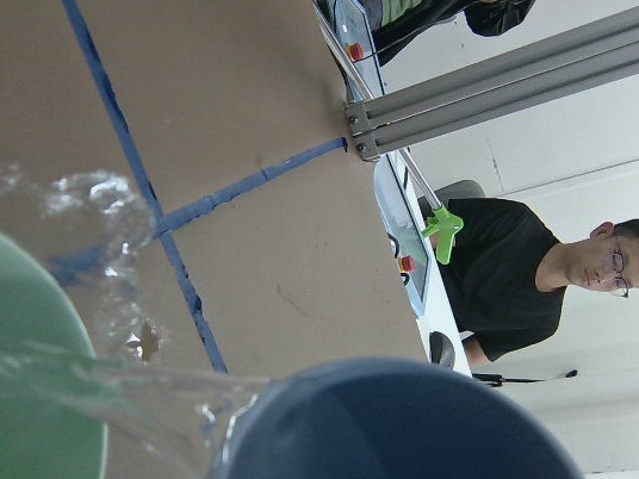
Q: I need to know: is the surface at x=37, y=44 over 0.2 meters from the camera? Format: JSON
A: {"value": true}
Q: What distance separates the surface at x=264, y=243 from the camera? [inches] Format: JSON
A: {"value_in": 15.6}
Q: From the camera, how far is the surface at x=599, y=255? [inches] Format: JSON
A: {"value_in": 56.8}
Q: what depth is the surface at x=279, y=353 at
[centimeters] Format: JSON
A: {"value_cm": 37.7}
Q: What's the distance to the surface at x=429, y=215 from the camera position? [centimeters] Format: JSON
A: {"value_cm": 117.6}
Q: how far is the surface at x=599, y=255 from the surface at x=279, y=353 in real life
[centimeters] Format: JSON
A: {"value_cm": 131.3}
